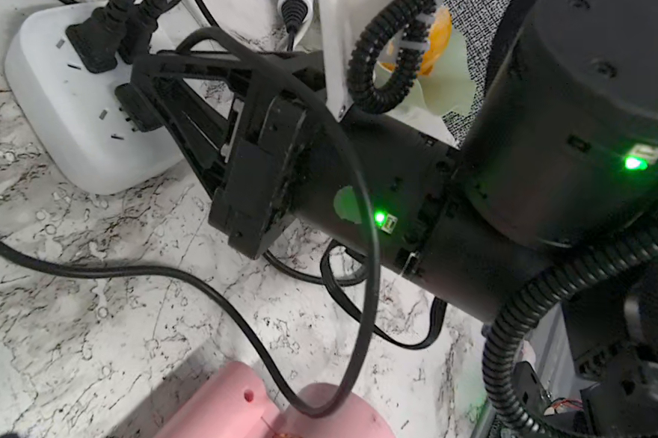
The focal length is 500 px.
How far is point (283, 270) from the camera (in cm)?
33.7
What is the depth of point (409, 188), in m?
0.182
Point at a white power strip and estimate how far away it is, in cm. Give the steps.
Pixel: (106, 153)
Opposite edges: (36, 13), (131, 186)
Apparent span = sqrt((131 - 36)^2 + (186 - 13)^2) = 197 px
Physical span: about 9.5 cm
Depth = focal length * physical span / apparent span = 500 * 9.5 / 197 = 24.1 cm
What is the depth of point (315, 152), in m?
0.192
